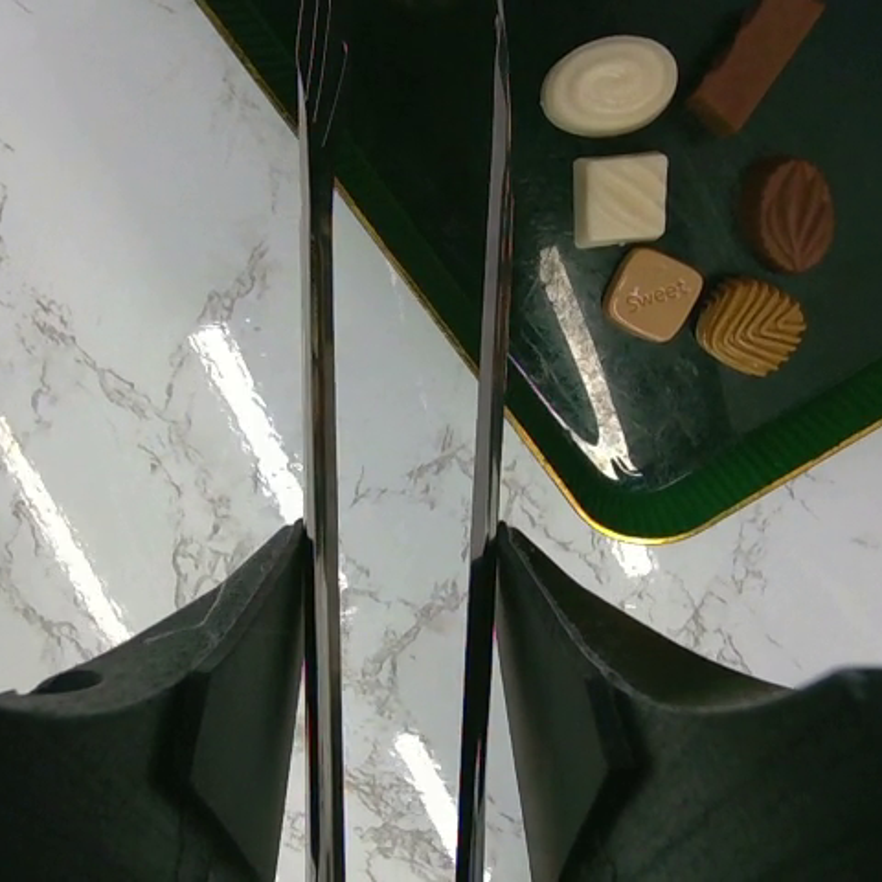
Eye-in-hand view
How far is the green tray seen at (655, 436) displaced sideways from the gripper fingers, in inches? Right 3.5 inches
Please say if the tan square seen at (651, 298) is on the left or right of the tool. Right
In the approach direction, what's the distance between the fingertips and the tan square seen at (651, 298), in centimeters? Around 9.9 centimeters
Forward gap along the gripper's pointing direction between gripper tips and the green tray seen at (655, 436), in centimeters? Around 8.2 centimeters
